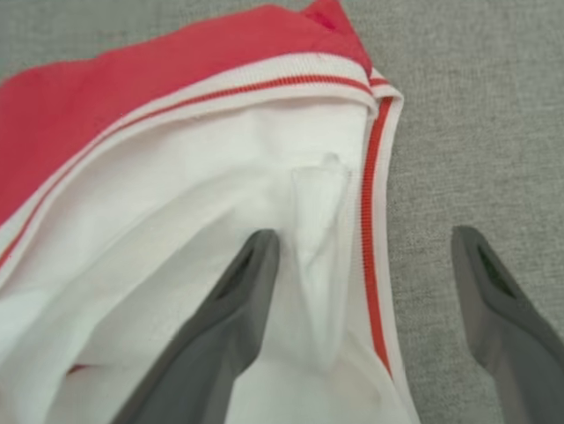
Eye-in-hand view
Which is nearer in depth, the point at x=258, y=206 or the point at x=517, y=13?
The point at x=258, y=206, by the look of it.

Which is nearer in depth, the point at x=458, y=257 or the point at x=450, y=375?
The point at x=458, y=257, by the look of it.

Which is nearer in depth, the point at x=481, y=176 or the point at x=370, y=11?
The point at x=481, y=176, by the look of it.

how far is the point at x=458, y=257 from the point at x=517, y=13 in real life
roughly 110 mm

